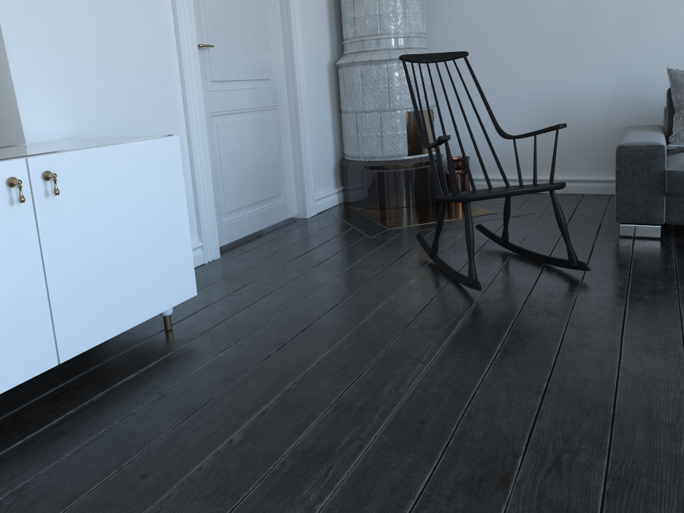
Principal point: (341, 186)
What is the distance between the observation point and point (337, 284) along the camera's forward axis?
8.56 feet

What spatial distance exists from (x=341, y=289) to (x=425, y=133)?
87cm

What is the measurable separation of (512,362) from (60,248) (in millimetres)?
1395

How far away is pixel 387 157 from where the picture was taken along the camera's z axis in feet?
13.4

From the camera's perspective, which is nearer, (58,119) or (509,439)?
(509,439)

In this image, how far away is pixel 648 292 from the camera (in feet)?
7.46

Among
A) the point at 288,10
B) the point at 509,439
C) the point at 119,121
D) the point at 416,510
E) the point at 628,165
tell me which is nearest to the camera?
the point at 416,510

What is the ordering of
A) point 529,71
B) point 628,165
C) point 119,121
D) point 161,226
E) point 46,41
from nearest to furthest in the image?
point 161,226 < point 46,41 < point 119,121 < point 628,165 < point 529,71

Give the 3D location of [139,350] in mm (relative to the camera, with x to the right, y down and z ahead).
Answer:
(-711, 577, 2069)

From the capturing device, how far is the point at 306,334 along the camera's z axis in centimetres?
211

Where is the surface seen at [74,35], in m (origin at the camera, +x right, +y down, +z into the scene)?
(-1.09, -0.62, 2.39)

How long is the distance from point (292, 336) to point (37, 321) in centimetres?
82

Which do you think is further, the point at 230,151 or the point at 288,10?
the point at 288,10

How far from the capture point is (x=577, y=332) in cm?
197

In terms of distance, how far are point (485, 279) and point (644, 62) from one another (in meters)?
2.23

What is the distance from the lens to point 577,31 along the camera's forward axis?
3.99 metres

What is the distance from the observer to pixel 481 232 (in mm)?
3109

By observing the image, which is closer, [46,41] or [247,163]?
[46,41]

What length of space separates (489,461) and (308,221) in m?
2.65

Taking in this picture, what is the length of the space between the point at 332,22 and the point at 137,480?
3.51 metres

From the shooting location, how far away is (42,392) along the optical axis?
1.82 metres

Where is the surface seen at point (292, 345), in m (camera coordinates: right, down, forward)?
(-0.17, 0.55, 2.03)

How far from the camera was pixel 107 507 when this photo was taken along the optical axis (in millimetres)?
1280
